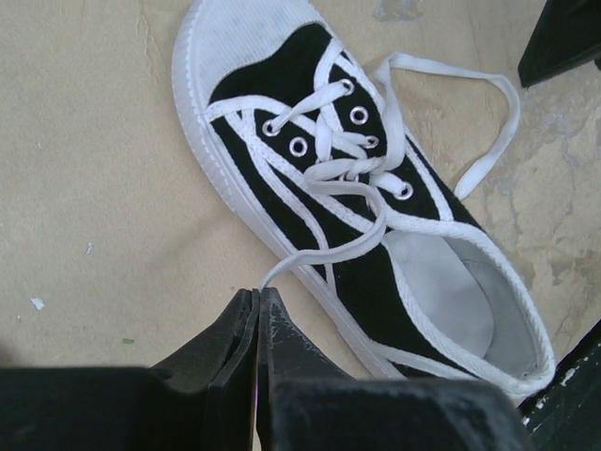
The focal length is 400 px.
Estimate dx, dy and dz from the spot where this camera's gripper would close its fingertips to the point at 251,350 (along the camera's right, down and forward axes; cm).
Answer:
(0.4, 0.1, -5.8)

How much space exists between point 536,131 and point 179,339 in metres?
0.262

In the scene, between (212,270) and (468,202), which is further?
(468,202)

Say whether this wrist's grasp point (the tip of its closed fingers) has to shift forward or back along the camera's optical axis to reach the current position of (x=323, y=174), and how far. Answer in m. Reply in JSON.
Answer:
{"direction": "forward", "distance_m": 0.028}

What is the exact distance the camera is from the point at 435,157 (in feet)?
0.842

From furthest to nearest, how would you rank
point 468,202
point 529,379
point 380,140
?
1. point 468,202
2. point 380,140
3. point 529,379

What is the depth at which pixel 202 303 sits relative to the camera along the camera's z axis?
21.7cm

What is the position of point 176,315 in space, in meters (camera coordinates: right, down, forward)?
(-0.067, 0.048, 0.213)

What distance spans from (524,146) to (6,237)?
31.3 centimetres

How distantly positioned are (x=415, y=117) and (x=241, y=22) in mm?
122

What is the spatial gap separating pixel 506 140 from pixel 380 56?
100 millimetres

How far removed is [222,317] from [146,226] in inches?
4.83

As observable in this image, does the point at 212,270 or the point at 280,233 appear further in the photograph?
the point at 212,270

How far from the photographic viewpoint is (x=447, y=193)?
17.8cm

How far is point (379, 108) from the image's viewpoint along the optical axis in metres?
0.192

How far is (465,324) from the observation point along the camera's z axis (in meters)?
0.194

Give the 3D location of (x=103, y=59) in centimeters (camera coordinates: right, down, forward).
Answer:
(-10.7, -9.0, 21.3)

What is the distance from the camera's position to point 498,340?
0.188m

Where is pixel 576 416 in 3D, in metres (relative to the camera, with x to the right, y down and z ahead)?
(0.176, 0.123, 0.263)

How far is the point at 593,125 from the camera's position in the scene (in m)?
0.287

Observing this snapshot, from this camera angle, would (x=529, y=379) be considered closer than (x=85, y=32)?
Yes

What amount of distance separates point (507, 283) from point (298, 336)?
4.97 inches

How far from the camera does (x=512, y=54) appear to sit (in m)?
0.275

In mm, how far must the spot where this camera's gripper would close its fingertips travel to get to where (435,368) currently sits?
81

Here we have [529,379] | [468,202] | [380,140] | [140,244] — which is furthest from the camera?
[468,202]

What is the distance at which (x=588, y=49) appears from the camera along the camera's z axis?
184 mm

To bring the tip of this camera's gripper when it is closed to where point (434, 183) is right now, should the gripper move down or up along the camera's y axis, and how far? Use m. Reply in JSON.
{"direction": "up", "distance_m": 0.044}
